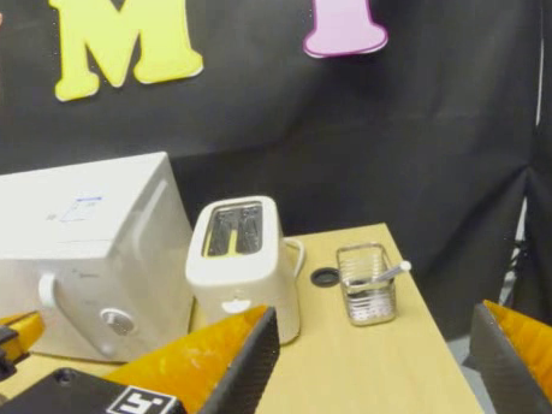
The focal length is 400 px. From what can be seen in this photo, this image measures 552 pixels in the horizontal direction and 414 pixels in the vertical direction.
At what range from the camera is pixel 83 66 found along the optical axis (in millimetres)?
747

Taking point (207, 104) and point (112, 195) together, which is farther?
point (207, 104)

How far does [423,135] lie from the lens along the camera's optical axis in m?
0.800

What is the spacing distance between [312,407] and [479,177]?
2.338 feet

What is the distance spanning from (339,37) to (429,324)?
0.626 meters

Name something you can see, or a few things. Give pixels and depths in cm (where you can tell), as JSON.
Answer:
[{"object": "wire basket", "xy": [369, 295]}, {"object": "white toaster", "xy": [239, 262], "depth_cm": 48.9}, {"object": "microwave", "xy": [71, 244], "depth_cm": 41.0}]

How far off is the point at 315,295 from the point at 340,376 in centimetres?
18.0

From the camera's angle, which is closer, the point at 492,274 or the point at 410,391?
the point at 410,391

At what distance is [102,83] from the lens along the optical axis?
0.766 m

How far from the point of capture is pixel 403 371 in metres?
0.446

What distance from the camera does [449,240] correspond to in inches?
36.35

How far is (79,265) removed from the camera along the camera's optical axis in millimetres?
398

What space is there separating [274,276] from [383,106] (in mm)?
503

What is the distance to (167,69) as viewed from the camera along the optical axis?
75.9cm

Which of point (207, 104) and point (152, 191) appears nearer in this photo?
point (152, 191)

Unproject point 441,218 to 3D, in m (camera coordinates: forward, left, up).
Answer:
(0.890, -0.406, -0.039)

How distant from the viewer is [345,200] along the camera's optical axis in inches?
34.43

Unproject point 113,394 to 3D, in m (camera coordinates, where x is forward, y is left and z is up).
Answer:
(0.082, 0.044, -0.054)
